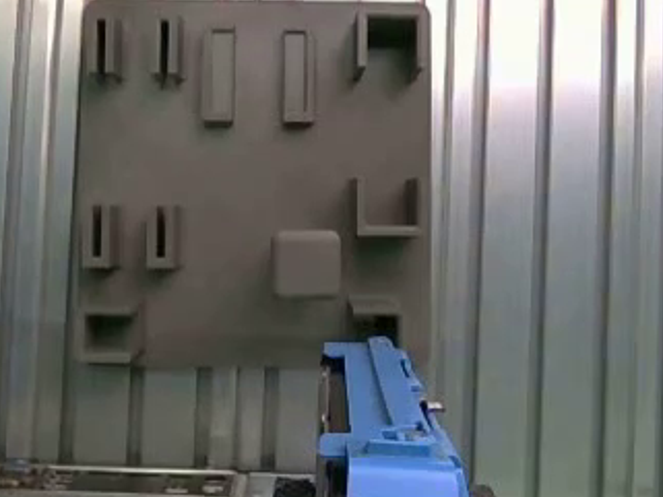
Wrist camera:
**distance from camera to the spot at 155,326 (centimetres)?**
Close to 48.0 cm.

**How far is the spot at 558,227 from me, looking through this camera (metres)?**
It's 0.501 m away.

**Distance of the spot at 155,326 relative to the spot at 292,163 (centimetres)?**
Around 12.3 cm, point to point.

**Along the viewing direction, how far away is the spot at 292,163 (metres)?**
Maybe 0.479 m.

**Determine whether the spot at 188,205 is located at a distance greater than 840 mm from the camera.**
no

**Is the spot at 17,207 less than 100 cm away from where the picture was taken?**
yes

